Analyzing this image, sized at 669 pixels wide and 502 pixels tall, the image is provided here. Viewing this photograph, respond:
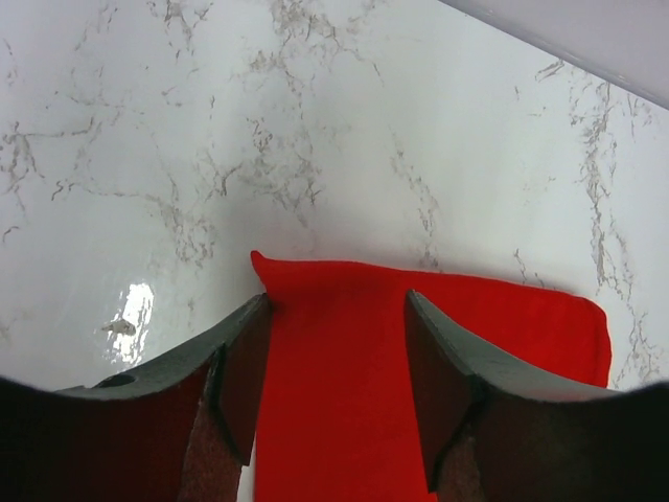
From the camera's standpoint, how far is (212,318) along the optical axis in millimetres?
166

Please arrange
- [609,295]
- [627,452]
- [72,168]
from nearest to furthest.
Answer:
[627,452] < [72,168] < [609,295]

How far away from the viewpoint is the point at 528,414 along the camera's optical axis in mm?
50

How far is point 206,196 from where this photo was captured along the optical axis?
162 millimetres

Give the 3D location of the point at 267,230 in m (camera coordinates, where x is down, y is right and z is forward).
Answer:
(-0.009, -0.030, 0.169)

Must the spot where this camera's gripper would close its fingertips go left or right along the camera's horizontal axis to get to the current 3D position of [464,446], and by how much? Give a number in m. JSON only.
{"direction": "right", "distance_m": 0.025}

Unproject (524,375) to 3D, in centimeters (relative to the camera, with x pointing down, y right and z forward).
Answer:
(2.3, 3.4, 7.6)

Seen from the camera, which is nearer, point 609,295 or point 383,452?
point 383,452

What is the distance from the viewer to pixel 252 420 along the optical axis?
0.114 m

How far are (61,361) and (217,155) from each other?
98 mm

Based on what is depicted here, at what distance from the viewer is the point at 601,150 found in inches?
8.21

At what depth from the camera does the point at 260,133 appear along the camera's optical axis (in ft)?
0.546

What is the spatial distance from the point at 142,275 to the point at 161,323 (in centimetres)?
2.0

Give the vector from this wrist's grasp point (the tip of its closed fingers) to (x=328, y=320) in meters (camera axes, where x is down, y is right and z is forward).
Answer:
(0.010, -0.003, 0.024)

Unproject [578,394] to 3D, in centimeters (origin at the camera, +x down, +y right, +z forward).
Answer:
(2.1, 3.5, 6.0)

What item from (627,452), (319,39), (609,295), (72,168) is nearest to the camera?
(627,452)

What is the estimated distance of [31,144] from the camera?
14.6 cm

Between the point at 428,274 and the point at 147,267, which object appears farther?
the point at 428,274

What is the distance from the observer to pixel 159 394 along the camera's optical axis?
6.2cm

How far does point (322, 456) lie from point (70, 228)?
138mm

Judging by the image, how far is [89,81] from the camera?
0.150m

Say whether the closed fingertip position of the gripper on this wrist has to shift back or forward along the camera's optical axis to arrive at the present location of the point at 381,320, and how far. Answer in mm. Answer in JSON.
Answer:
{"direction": "forward", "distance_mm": 29}

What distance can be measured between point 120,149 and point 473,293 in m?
0.158

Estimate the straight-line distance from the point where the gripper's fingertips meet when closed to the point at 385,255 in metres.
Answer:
0.043

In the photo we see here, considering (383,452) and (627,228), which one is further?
(627,228)

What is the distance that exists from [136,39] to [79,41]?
0.019 metres

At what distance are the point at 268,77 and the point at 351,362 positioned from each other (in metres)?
0.124
